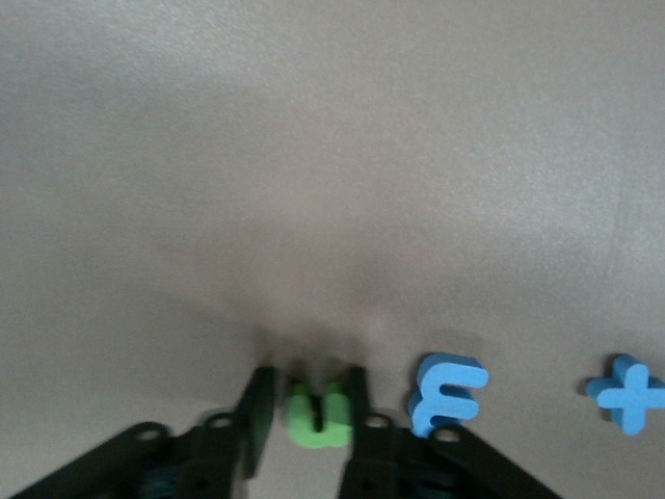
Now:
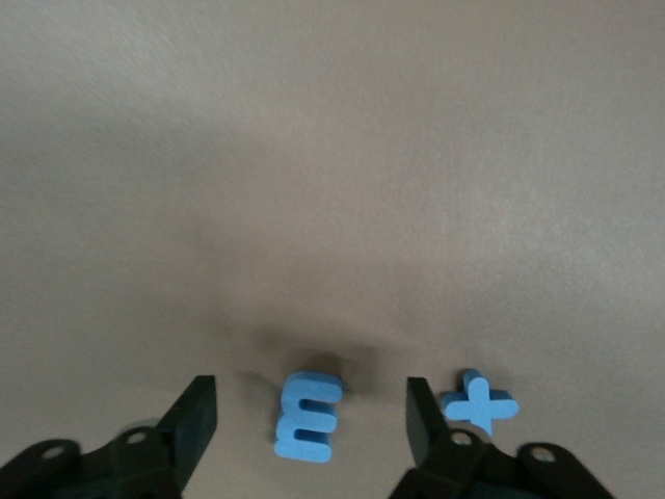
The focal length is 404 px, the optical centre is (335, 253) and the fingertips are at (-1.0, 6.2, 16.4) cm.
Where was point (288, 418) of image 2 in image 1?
[426, 404]
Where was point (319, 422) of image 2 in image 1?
[459, 409]
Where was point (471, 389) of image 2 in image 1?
[628, 375]
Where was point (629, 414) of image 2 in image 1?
out of view
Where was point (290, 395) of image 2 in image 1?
[431, 379]
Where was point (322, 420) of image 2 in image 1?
[463, 406]
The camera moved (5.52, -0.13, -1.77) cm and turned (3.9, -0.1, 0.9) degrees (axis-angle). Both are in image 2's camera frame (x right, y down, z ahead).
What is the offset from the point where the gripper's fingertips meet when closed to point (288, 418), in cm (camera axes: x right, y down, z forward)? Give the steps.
In image 1: (426, 404)
Lens distortion: small
Corrected for the turn = (426, 404) rotated by (-3.9, 0.1, -0.9) degrees = (432, 435)
Parallax in x = 432 - 288 = 144 px
Pixels from centre = 432 - 335 = 97 px
Depth = (focal length * move right - pixels from centre * move ahead) / parallax = (404 * 5.52 - 97 * (-1.77)) / 144 = (2230.08 - (-171.69)) / 144 = 2401.77 / 144 = 16.7 cm
Right of the camera = (x - centre x) * depth / focal length = (288 - 335) * 16.7 / 404 = -1.9 cm
Down from the camera = (y - centre y) * depth / focal length = (418 - 253) * 16.7 / 404 = 6.8 cm
From the fingertips = (right, down, depth) - fingertips = (-1.9, 6.8, 16.7) - (-1.0, 6.2, 16.4) = (-0.9, 0.6, 0.3) cm
Between the fingers? yes
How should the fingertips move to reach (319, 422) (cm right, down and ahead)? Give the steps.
In image 1: (459, 409)
Lens distortion: small
Corrected for the turn = (459, 409) rotated by (-3.9, 0.1, -0.9) degrees = (466, 440)
Parallax in x = 466 - 319 = 147 px
Pixels from centre = 466 - 335 = 131 px
Depth = (focal length * move right - pixels from centre * move ahead) / parallax = (404 * 5.52 - 131 * (-1.77)) / 147 = (2230.08 - (-231.87)) / 147 = 2461.95 / 147 = 16.7 cm
Right of the camera = (x - centre x) * depth / focal length = (319 - 335) * 16.7 / 404 = -0.7 cm
Down from the camera = (y - centre y) * depth / focal length = (422 - 253) * 16.7 / 404 = 7.0 cm
From the fingertips = (right, down, depth) - fingertips = (-0.7, 7.0, 16.7) - (-1.0, 6.2, 16.4) = (0.3, 0.8, 0.3) cm
Between the fingers? yes
